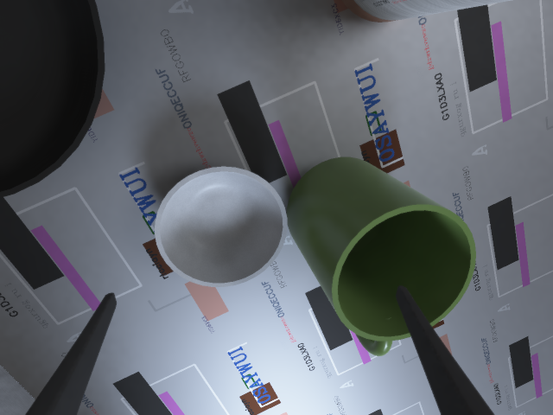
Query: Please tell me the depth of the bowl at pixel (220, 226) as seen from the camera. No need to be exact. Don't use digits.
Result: twenty-six centimetres
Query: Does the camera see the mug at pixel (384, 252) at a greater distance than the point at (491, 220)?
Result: no
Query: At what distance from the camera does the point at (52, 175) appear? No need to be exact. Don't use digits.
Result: twenty-three centimetres
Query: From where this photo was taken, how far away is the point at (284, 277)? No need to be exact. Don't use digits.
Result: twenty-nine centimetres
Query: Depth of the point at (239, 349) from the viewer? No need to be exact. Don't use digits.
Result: thirty centimetres
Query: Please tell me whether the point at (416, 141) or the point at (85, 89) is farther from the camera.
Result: the point at (416, 141)
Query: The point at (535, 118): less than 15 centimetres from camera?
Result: no
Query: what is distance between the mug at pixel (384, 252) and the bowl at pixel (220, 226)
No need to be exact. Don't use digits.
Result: twelve centimetres
